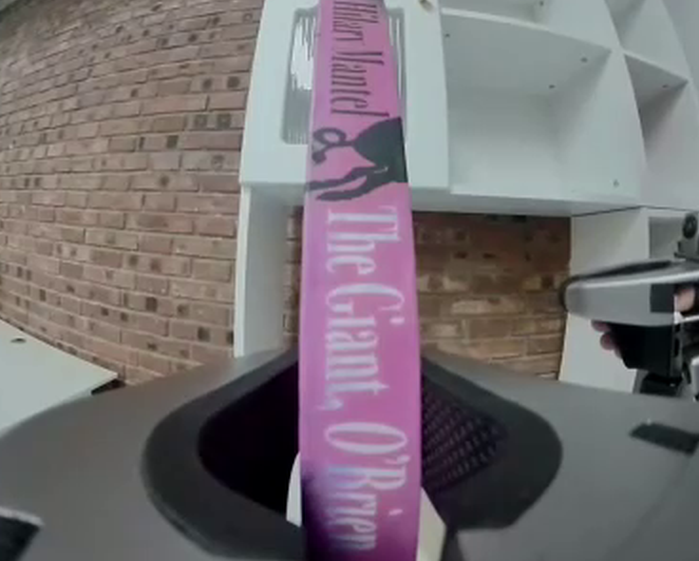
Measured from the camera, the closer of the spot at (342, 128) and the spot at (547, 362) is the spot at (342, 128).
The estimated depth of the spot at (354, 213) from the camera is 0.092 metres.
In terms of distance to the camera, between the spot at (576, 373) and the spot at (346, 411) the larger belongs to the spot at (576, 373).
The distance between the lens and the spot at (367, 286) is 0.090 metres.
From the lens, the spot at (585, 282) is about 0.174 metres away.
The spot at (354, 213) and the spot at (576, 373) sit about 0.785 metres from each other.
